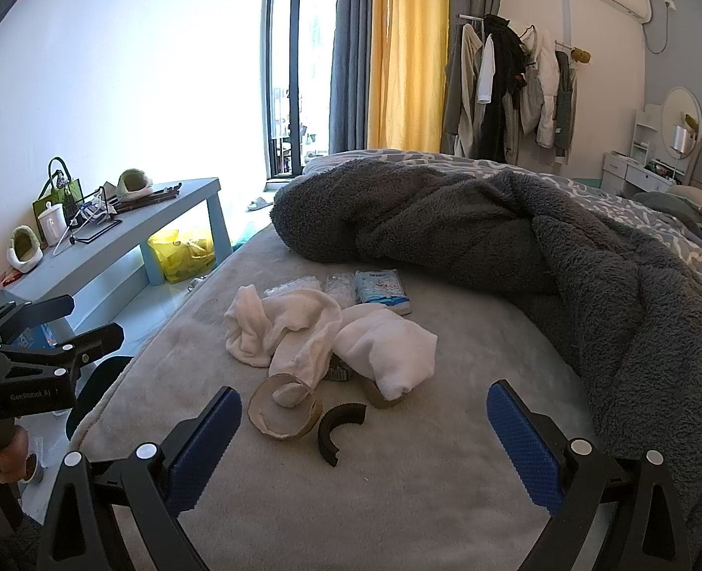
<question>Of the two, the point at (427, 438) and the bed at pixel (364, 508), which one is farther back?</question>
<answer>The point at (427, 438)</answer>
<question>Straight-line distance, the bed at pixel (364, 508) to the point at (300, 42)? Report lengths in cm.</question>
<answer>Approx. 261 centimeters</answer>
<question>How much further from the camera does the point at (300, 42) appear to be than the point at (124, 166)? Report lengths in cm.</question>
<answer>Approx. 82 centimeters</answer>
